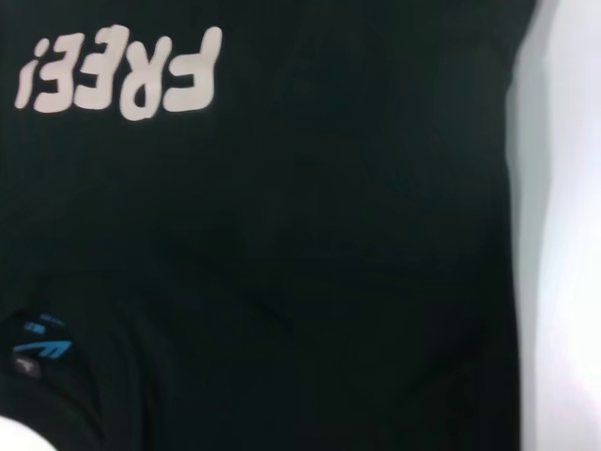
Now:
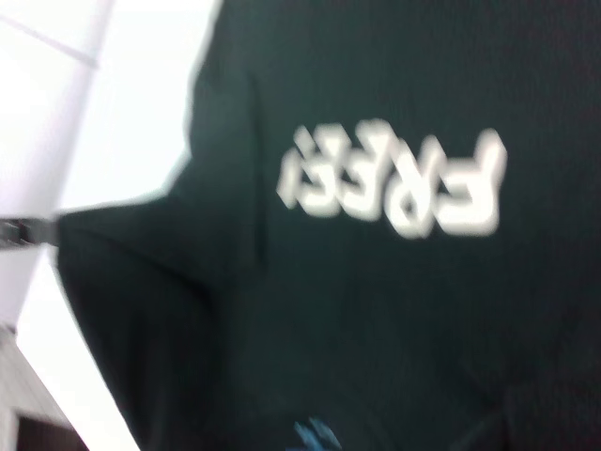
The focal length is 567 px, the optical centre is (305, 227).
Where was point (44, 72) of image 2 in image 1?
out of view
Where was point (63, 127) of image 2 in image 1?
out of view
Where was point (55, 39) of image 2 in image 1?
out of view
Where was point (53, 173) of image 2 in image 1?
out of view
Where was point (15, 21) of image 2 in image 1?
out of view
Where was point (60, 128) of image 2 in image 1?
out of view
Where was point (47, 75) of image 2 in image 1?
out of view
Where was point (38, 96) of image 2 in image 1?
out of view
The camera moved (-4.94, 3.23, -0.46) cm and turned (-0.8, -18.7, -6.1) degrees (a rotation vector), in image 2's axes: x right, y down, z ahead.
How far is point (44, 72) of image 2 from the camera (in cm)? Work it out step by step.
In image 1: out of view, so can't triangulate
Estimated depth ≈ 72.4 cm
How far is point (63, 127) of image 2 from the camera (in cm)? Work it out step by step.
In image 1: out of view, so can't triangulate
Estimated depth ≈ 77.5 cm
